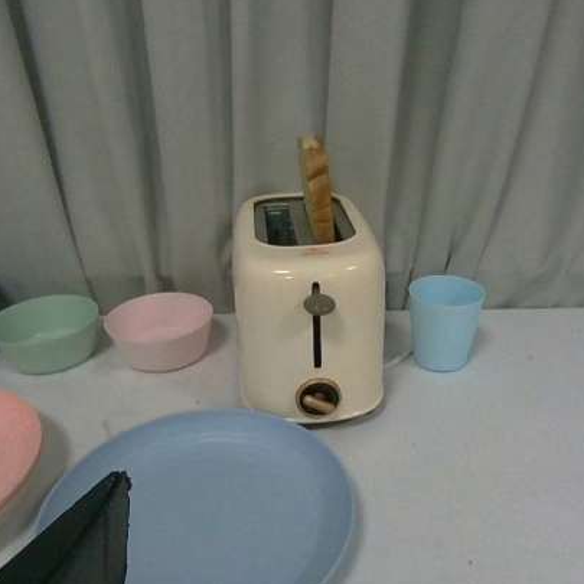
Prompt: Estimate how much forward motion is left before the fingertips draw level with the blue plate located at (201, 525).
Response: Approx. 227 mm

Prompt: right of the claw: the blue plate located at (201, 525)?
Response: No

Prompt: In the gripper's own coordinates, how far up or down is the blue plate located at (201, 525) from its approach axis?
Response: Down 260 mm

